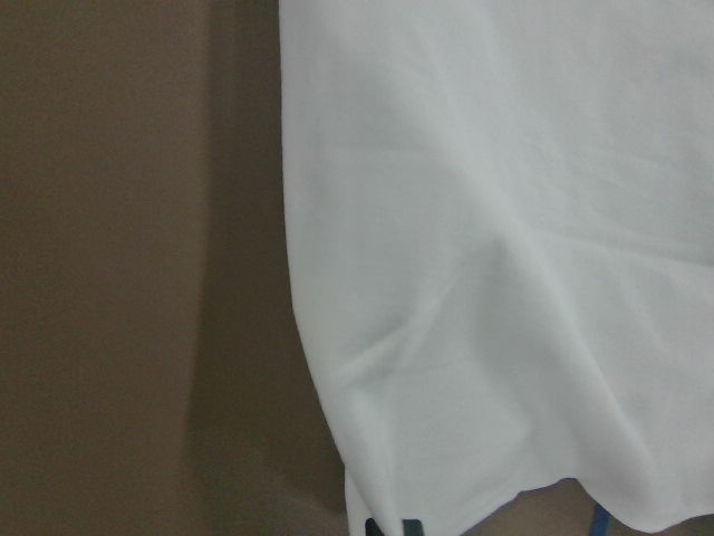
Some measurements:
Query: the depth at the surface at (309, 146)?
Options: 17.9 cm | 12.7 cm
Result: 17.9 cm
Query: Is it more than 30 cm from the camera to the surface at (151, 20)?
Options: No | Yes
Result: No
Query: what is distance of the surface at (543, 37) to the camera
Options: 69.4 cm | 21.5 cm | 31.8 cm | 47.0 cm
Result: 21.5 cm
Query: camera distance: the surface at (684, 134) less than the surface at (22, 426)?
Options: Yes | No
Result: No
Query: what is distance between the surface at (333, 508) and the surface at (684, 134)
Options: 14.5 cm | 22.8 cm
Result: 22.8 cm
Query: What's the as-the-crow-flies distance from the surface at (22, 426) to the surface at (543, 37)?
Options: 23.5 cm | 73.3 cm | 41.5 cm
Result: 23.5 cm
